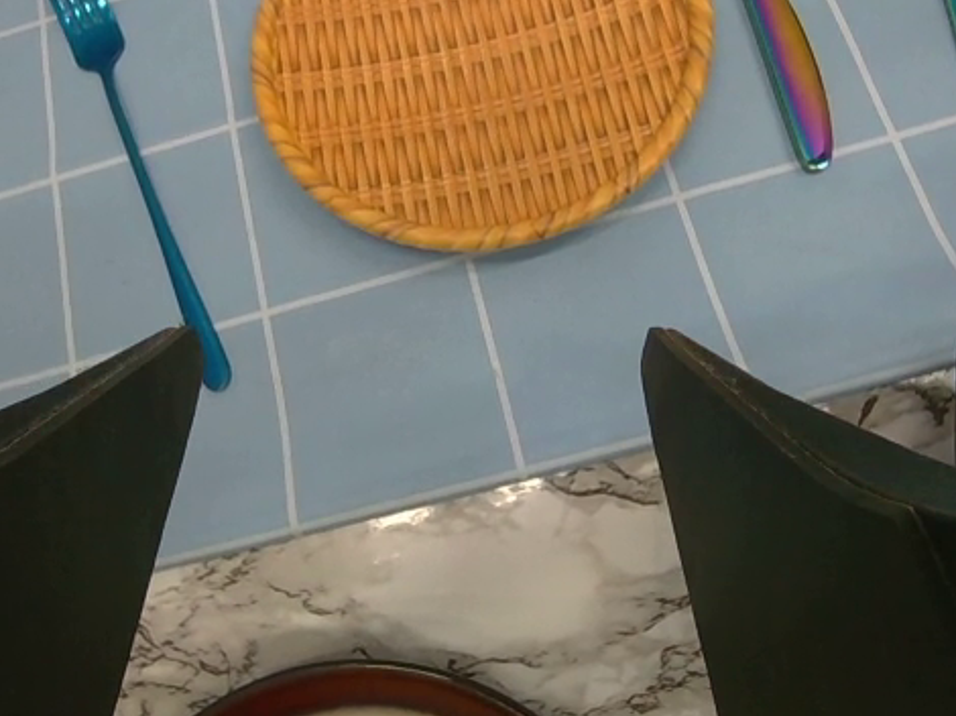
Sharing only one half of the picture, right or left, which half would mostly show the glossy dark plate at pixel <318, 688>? Left.
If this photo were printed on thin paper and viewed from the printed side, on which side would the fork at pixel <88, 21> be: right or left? Left.
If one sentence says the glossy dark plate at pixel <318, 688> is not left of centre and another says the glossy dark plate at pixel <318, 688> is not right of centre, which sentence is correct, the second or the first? The second.
